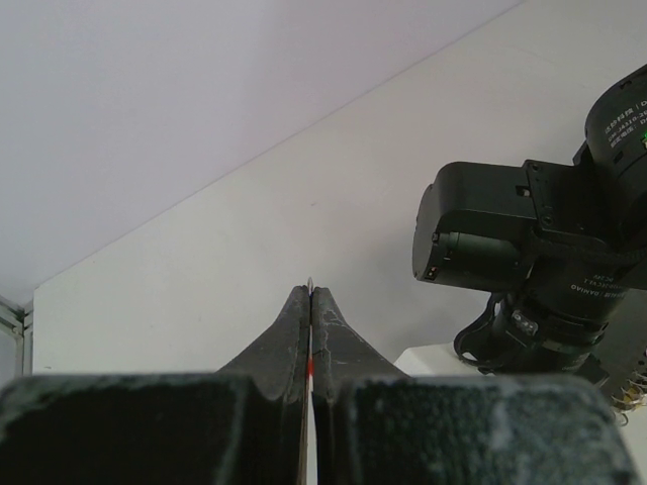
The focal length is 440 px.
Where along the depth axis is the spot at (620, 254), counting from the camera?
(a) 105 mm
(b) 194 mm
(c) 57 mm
b
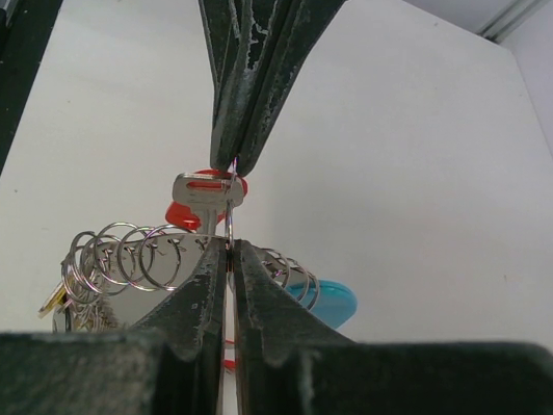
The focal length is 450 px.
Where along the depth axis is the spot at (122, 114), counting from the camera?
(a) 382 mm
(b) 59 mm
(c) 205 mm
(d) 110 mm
a
